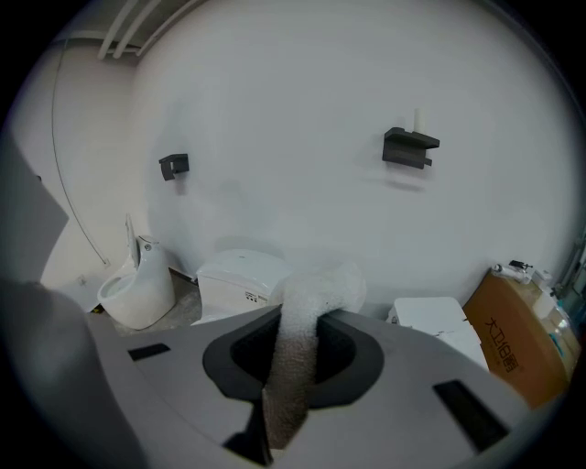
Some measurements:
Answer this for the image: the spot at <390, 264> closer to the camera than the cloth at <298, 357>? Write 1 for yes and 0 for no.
0
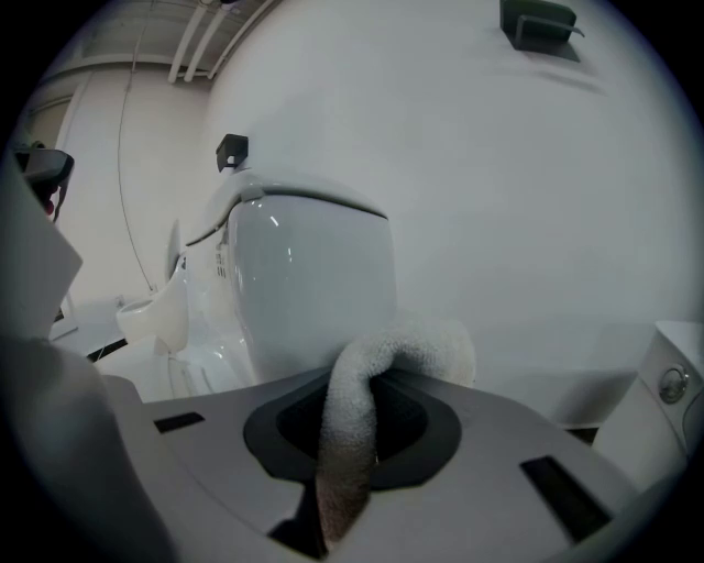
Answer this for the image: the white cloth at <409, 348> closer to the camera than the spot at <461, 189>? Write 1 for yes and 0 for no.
1
